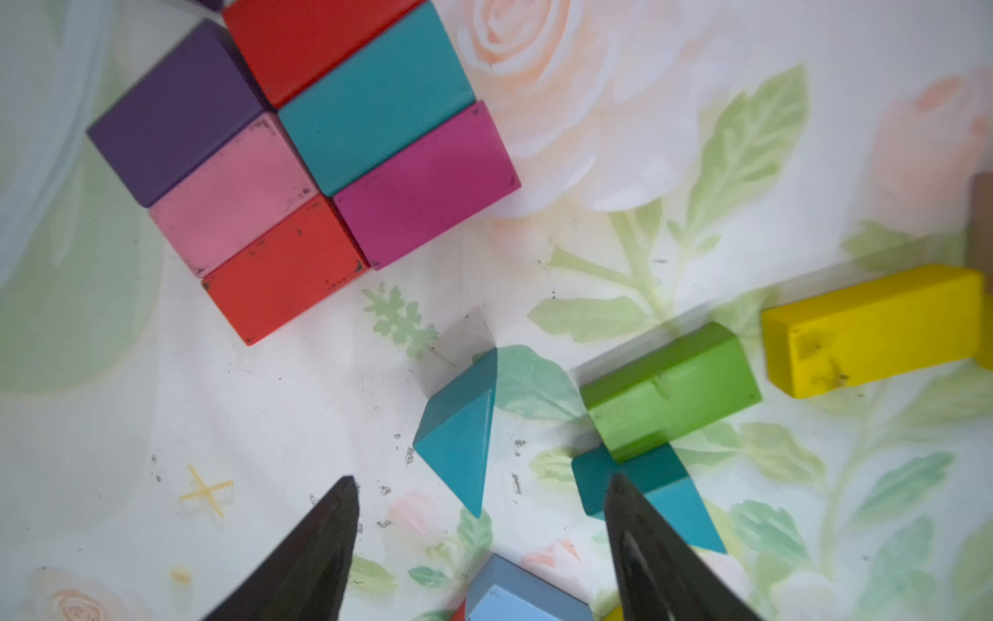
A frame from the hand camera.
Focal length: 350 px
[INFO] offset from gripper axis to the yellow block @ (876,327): right 0.136 m / up 0.026 m
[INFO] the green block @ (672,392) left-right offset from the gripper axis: right 0.072 m
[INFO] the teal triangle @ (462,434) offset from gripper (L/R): left 0.008 m
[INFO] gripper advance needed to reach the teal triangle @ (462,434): 0.030 m
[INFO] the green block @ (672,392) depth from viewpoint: 0.133 m
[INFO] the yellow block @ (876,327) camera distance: 0.121 m
